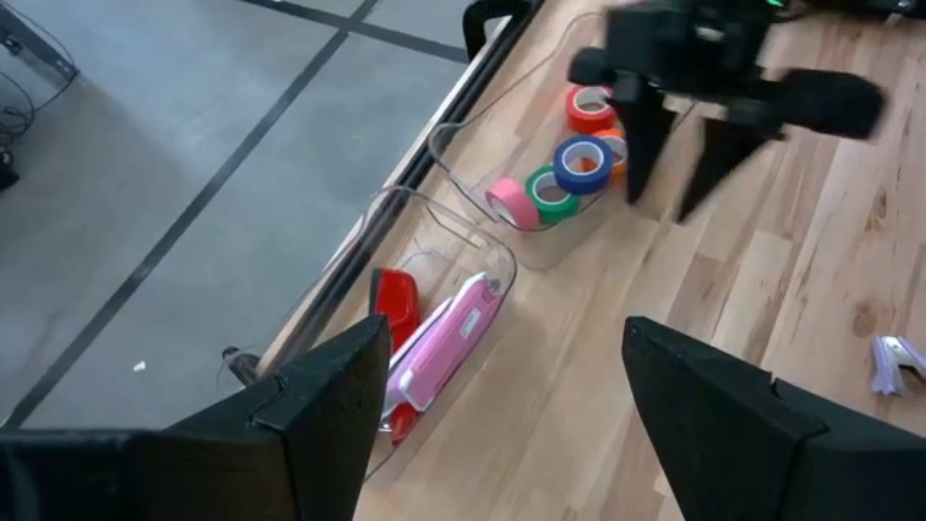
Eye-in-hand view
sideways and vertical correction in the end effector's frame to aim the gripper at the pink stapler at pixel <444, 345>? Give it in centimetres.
left: 2.9, then down: 14.2
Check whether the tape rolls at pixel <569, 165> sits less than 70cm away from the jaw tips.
Yes
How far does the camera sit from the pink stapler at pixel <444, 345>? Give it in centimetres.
39.2
